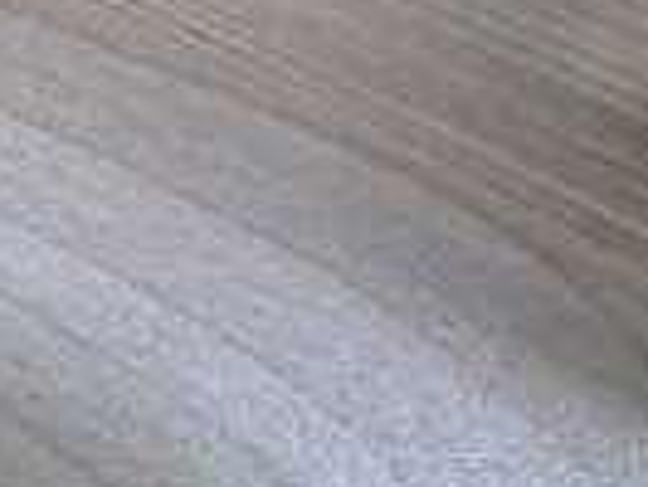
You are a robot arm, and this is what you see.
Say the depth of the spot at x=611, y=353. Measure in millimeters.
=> 104
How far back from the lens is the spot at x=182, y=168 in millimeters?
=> 112
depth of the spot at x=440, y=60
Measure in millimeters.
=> 118
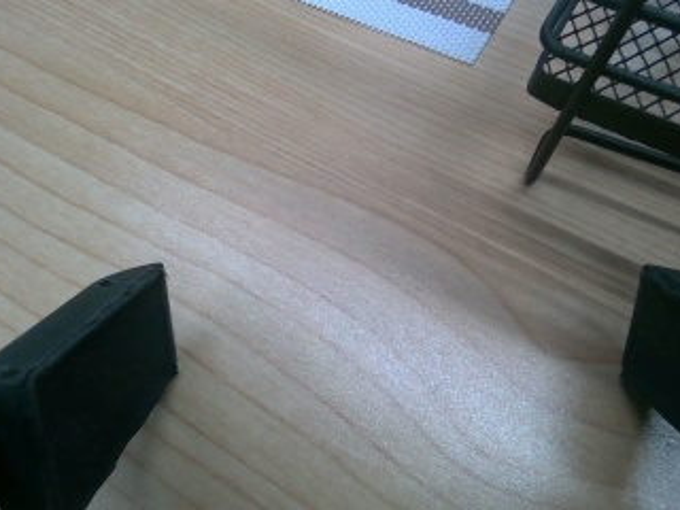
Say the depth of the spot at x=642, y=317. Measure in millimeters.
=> 77
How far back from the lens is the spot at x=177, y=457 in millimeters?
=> 91
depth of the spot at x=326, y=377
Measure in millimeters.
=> 97
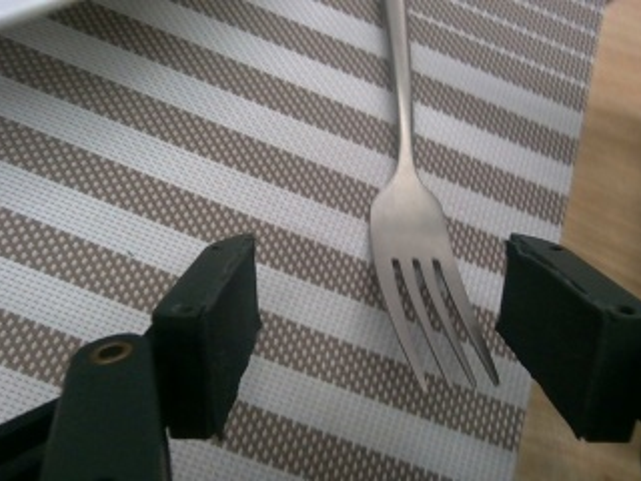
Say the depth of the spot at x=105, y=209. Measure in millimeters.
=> 119
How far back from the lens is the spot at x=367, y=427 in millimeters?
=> 110
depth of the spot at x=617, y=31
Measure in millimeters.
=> 160
